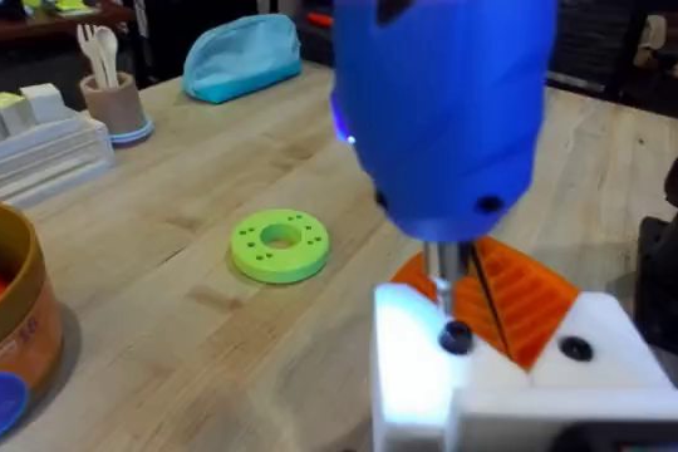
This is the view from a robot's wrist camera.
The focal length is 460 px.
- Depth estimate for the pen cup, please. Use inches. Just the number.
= 20.8
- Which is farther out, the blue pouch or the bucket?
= blue pouch
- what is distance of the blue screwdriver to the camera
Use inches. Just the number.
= 3.5
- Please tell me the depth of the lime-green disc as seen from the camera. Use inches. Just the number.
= 17.0
